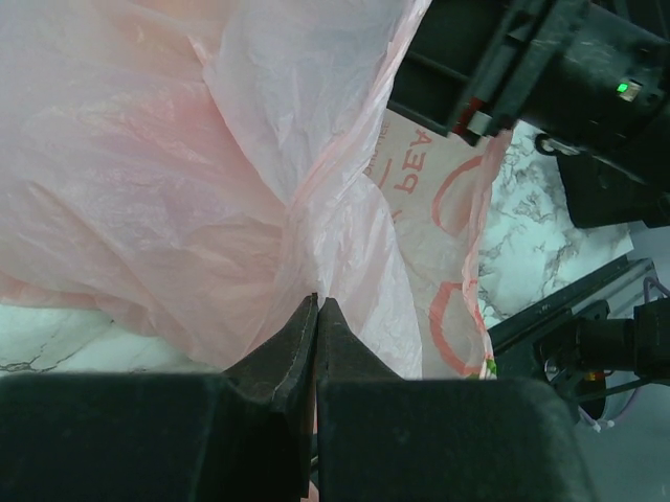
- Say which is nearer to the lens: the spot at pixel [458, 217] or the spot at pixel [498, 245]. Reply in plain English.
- Measured from the camera, the closer of the spot at pixel [458, 217] and the spot at pixel [498, 245] is the spot at pixel [458, 217].
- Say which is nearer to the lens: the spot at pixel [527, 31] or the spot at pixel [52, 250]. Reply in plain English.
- Measured from the camera, the closer of the spot at pixel [527, 31] and the spot at pixel [52, 250] is the spot at pixel [527, 31].
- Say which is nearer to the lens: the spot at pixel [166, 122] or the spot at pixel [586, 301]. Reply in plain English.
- Measured from the camera, the closer of the spot at pixel [166, 122] and the spot at pixel [586, 301] is the spot at pixel [166, 122].
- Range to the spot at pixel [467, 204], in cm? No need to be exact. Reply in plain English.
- The spot at pixel [467, 204] lies at roughly 30 centimetres from the camera.
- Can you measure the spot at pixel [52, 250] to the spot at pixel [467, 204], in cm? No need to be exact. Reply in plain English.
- The real-world distance between the spot at pixel [52, 250] and the spot at pixel [467, 204] is approximately 27 centimetres.
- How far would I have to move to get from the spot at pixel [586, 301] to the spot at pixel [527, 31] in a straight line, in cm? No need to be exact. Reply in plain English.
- The direct distance between the spot at pixel [586, 301] and the spot at pixel [527, 31] works out to 51 centimetres.
